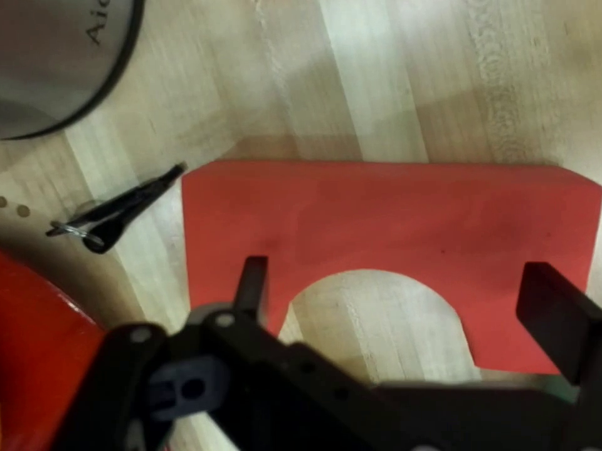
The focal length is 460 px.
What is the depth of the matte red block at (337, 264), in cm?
17.3
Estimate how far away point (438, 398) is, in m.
0.091
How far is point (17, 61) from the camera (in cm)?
15.8
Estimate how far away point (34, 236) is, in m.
0.241
